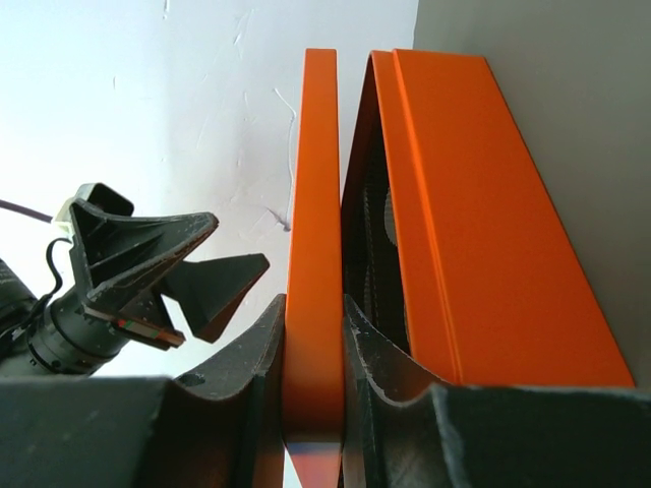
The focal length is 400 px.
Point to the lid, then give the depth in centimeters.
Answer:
(315, 224), 13.2 centimeters

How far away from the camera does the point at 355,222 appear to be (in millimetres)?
325

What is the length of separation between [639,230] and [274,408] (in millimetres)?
106

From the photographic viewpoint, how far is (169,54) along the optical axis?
1.397ft

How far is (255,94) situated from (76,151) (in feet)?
0.717

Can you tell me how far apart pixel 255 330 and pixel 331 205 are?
0.053 meters

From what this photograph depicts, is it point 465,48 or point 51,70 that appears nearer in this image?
point 465,48

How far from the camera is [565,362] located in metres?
0.106

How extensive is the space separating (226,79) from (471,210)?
0.379 meters

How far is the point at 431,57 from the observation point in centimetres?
20.7

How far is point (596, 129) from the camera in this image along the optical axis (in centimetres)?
12.5

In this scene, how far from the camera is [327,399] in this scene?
9.8 cm

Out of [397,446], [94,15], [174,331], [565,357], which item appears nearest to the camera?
[397,446]

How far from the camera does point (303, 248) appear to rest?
126mm

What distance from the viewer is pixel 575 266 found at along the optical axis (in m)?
0.127

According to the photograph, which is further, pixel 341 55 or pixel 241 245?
pixel 241 245

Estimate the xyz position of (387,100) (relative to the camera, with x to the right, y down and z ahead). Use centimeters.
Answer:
(2.8, -6.7, 18.1)

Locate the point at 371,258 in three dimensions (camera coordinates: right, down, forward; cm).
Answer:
(3.0, 0.7, 25.5)
